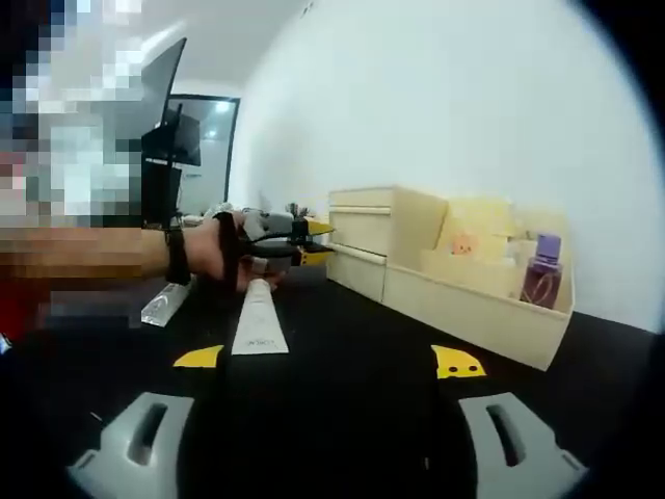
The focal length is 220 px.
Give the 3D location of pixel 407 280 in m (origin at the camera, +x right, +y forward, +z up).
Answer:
(0.086, 0.232, -0.035)

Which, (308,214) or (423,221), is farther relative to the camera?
(308,214)

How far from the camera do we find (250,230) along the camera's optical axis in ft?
0.869

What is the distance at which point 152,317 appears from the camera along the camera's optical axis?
0.165m

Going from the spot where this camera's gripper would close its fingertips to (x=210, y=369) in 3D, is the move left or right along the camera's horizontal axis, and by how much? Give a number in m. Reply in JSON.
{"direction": "left", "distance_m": 0.066}

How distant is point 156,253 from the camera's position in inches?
6.96

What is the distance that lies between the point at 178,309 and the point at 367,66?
2.465ft

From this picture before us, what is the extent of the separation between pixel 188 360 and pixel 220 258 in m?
0.166

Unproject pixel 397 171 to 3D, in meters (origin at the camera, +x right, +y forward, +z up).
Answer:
(0.156, 0.472, 0.181)

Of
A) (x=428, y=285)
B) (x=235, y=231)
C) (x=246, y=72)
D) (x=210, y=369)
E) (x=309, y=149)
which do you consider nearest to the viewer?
(x=210, y=369)

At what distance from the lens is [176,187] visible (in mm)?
1014

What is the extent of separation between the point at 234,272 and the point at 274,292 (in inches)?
2.67

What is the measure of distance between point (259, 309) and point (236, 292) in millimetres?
78

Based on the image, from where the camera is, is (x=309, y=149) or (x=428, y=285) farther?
(x=309, y=149)

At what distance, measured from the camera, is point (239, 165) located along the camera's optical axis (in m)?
1.787

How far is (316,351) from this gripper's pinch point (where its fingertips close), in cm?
5.1

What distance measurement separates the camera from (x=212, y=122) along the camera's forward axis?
1992 millimetres

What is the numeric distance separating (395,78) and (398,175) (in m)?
0.275

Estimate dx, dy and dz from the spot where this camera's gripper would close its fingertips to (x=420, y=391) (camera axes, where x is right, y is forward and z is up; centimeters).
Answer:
(4.8, -1.3, -3.9)

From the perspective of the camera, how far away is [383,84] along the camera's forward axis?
1.507ft

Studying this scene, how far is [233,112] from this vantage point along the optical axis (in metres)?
2.083

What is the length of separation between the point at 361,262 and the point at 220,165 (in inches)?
97.58

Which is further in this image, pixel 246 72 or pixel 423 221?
pixel 246 72

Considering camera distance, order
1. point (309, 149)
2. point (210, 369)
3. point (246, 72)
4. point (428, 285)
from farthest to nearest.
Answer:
point (246, 72)
point (309, 149)
point (428, 285)
point (210, 369)

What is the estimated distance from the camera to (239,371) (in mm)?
127

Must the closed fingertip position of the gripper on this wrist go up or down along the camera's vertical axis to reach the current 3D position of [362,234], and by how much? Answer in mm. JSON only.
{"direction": "up", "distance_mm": 75}

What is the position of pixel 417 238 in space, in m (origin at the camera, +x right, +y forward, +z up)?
(0.118, 0.282, 0.014)
